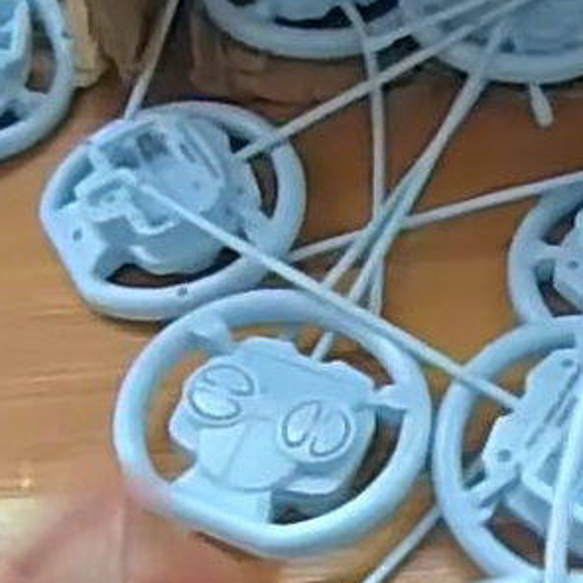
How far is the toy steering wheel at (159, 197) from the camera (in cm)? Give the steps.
Edges: (38, 212), (306, 212)
True size ≈ 10.4 cm
Apparent size = 306 - 38 = 268 px
Focal length ≈ 1270 px
Depth = focal length * true size / apparent size = 1270 * 10.4 / 268 = 49.3 cm
